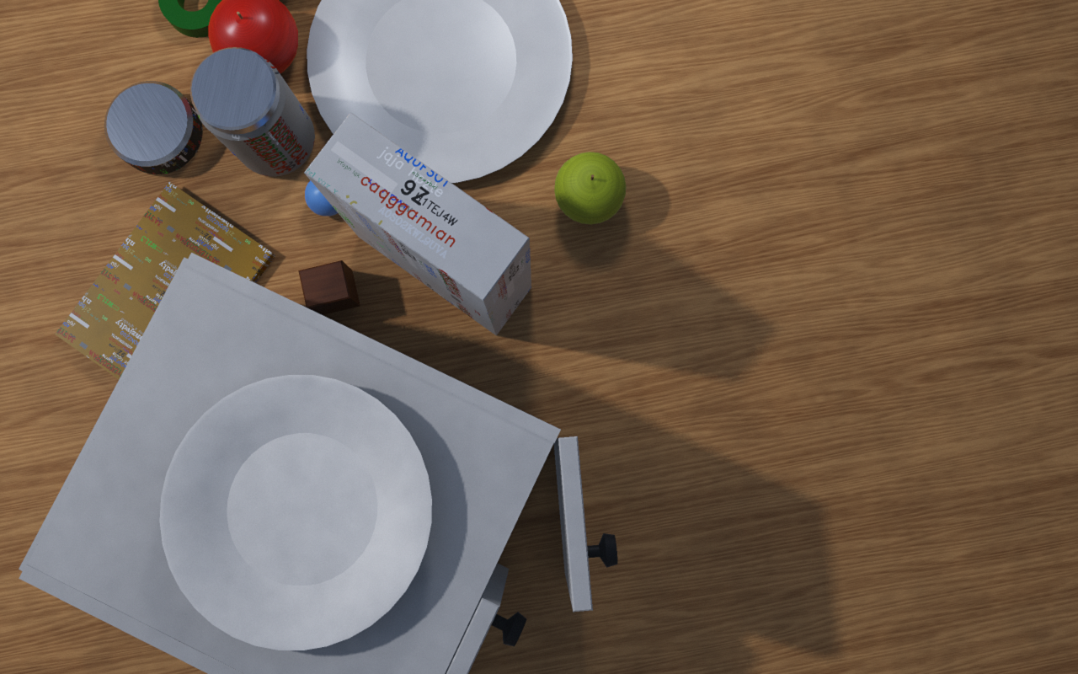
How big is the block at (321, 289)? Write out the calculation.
Real size ~ 4.8 cm
Edges: (303, 294), (354, 282)
Apparent size = sqrt((354 - 303)**2 + (294 - 282)**2) = 52 px
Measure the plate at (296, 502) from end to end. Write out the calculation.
Real size ~ 18.9 cm
Edges: (296, 375), (296, 649)
Apparent size = 649 - 375 = 274 px
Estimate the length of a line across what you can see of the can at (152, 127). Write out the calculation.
Real size ~ 9.1 cm
Edges: (118, 93), (188, 163)
Apparent size = sqrt((188 - 118)**2 + (163 - 93)**2) = 99 px
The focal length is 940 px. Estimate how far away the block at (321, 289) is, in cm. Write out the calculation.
Distance from the camera = focal length * real size / apparent size = 940 * 4.8 / 52 = 86.8 cm
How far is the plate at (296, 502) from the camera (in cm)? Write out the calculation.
Distance from the camera = focal length * real size / apparent size = 940 * 18.9 / 274 = 64.8 cm
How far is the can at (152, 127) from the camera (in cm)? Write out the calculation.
Distance from the camera = focal length * real size / apparent size = 940 * 9.1 / 99 = 86.4 cm
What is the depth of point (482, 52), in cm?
94.0
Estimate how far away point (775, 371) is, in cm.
90.7
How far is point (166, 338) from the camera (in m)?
0.69
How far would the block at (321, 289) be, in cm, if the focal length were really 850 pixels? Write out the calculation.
Distance from the camera = focal length * real size / apparent size = 850 * 4.8 / 52 = 78.5 cm
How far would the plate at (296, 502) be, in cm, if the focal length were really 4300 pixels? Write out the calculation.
Distance from the camera = focal length * real size / apparent size = 4300 * 18.9 / 274 = 296.6 cm
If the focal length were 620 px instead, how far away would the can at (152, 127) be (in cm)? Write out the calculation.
Distance from the camera = focal length * real size / apparent size = 620 * 9.1 / 99 = 57.0 cm
